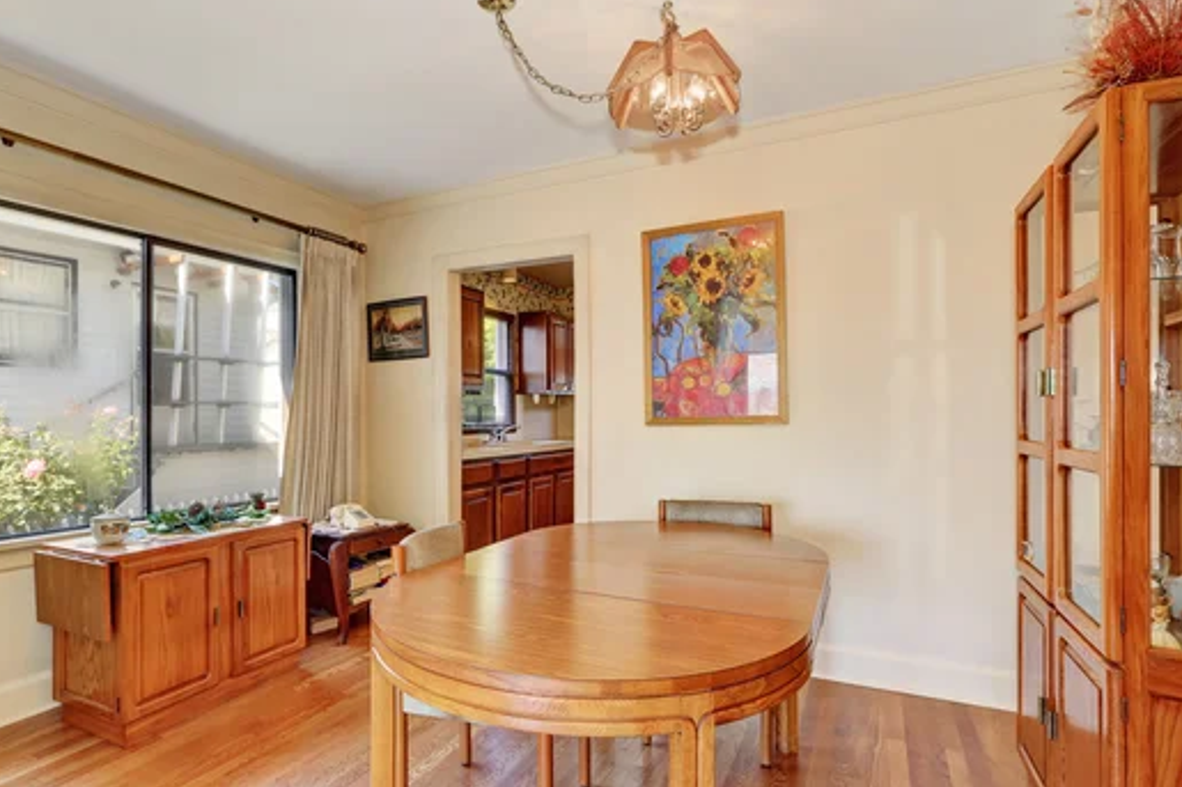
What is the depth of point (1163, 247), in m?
1.41
